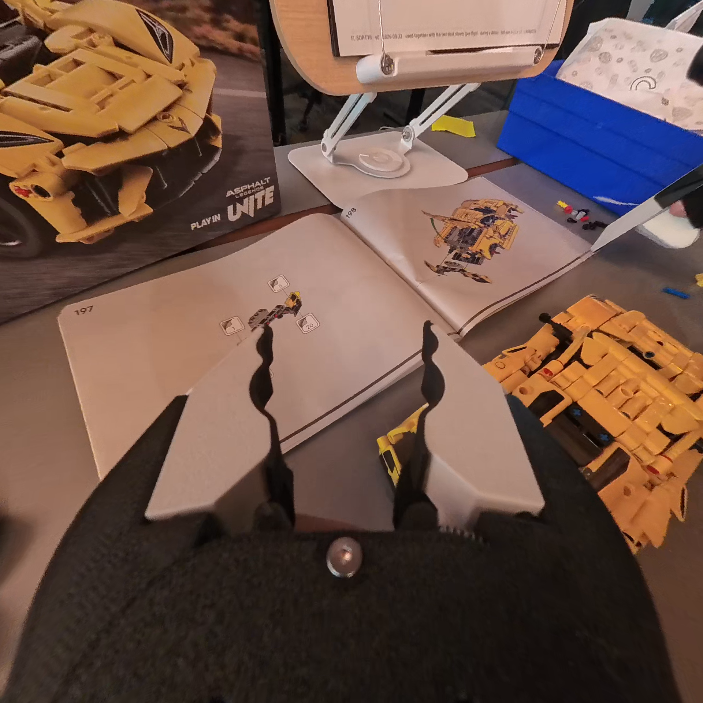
<question>Depth reading at the part-built yellow car model @ (608, 411)? Answer in inches.</question>
<answer>roughly 6.3 inches</answer>
<question>The blue bin @ (593, 136) and the grey worktop @ (46, 438): which of them is farther from the lens?</question>
<answer>the blue bin</answer>
<question>The white document stand @ (380, 167) and the open instruction booklet @ (342, 304): which is further from the camera?</question>
<answer>the white document stand</answer>
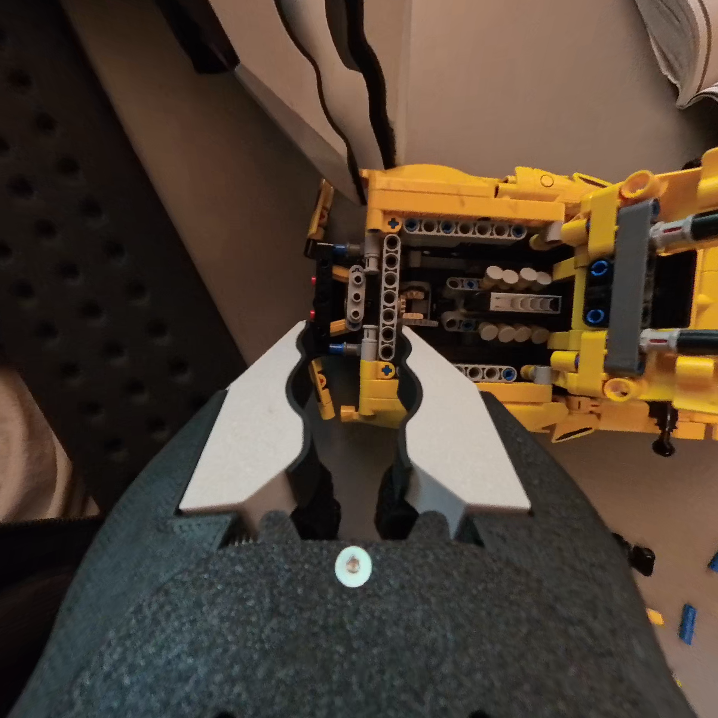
<question>Depth reading at the counter @ (505, 97)? Answer in inches.</question>
<answer>roughly 6.8 inches</answer>
<question>Point (693, 579) and point (407, 479): which of them is farther from the lens?</question>
<answer>point (693, 579)</answer>
<question>Point (245, 594) and point (527, 466): which is further from the camera?</question>
<answer>point (527, 466)</answer>
